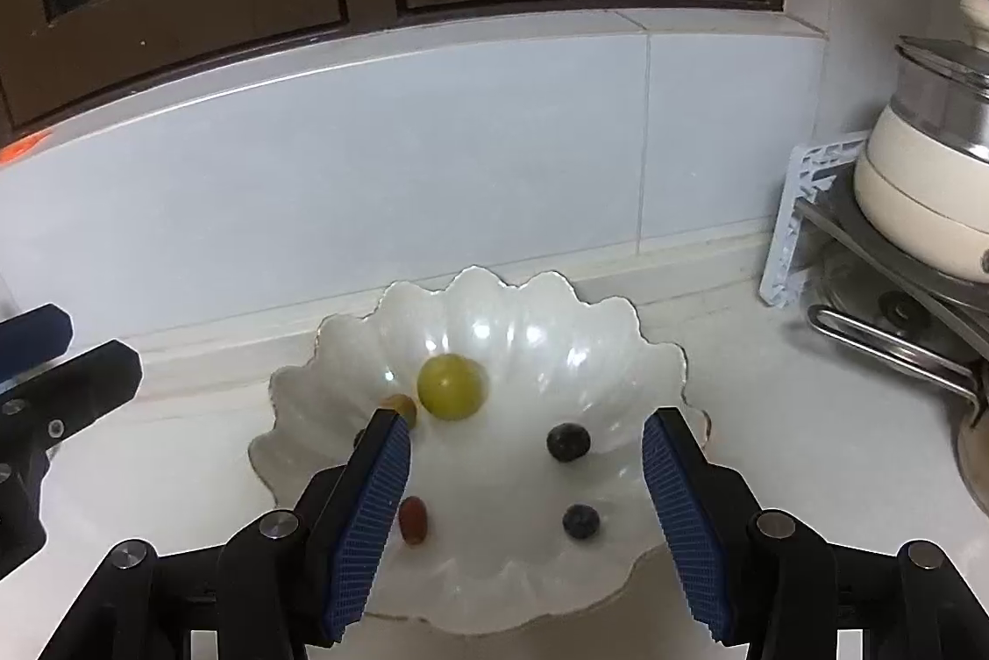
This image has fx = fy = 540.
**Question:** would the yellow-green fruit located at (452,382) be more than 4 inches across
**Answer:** No

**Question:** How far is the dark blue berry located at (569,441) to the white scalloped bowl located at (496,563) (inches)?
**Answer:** ~3.8 inches

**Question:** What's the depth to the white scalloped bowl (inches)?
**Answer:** ~11.7 inches

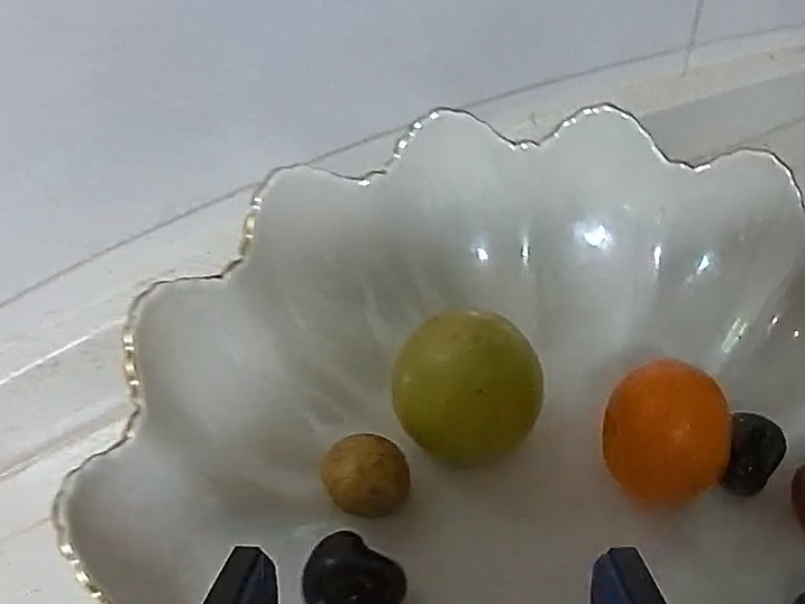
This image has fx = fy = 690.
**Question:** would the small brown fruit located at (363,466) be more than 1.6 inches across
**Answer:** No

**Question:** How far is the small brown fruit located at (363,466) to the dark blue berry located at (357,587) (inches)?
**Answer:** ~1.5 inches

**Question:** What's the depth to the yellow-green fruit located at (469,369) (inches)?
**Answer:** ~8.1 inches

